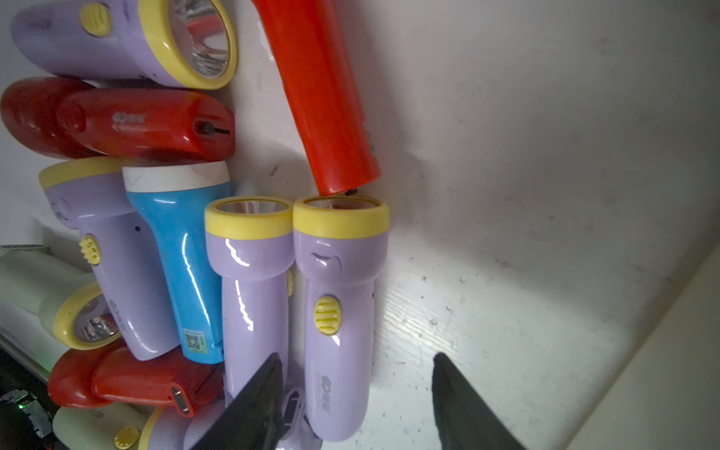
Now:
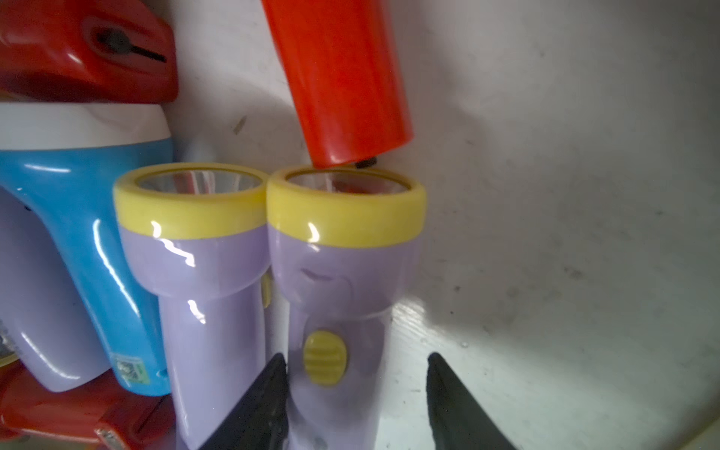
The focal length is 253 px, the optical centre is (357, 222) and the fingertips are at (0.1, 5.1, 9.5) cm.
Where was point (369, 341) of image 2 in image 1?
[355, 302]
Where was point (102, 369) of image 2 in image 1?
[173, 345]
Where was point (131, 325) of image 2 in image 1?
[198, 308]
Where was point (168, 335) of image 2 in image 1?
[226, 308]
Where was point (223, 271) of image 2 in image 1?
[265, 261]
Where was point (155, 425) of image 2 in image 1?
[209, 389]
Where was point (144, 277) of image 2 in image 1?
[217, 265]
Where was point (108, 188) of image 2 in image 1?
[201, 211]
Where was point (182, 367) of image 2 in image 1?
[234, 332]
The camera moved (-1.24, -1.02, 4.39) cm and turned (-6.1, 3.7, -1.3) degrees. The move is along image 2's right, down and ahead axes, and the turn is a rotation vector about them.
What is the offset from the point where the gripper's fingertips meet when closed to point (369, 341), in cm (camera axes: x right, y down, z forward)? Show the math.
In image 1: (355, 302)
Lens distortion: small
With the camera's turn undone = (355, 302) rotated by (6.1, -3.7, 1.3) degrees = (337, 273)
Shift in y = 273 - 341 = -68 px
Pixels from centre = 273 - 222 = 51 px
Depth = (focal length × move down - pixels from centre × move ahead) / shift = (253 × (-1.02) - 51 × 4.39) / (-68) = (-258.06 - 223.89) / (-68) = -481.95 / (-68) = 7.1 cm
Right of the camera ≈ 0.3 cm
Down from the camera ≈ 3.1 cm
Offset = (right, down, depth) - fingertips = (0.3, 3.1, 7.1) - (0.1, 5.1, 9.5) = (0.2, -2.0, -2.4) cm
Between the fingers? no
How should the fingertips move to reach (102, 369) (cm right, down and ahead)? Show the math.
In image 1: (173, 345)
Lens distortion: small
With the camera's turn undone = (173, 345) rotated by (6.1, -3.7, 1.3) degrees = (153, 314)
Shift in y = 314 - 369 = -55 px
Pixels from centre = 314 - 222 = 92 px
Depth = (focal length × move down - pixels from centre × move ahead) / shift = (253 × (-1.02) - 92 × 4.39) / (-55) = (-258.06 - 403.88) / (-55) = -661.94 / (-55) = 12.0 cm
Right of the camera ≈ -12.2 cm
Down from the camera ≈ 6.5 cm
Offset = (right, down, depth) - fingertips = (-12.2, 6.5, 12.0) - (0.1, 5.1, 9.5) = (-12.3, 1.4, 2.5) cm
Between the fingers? no
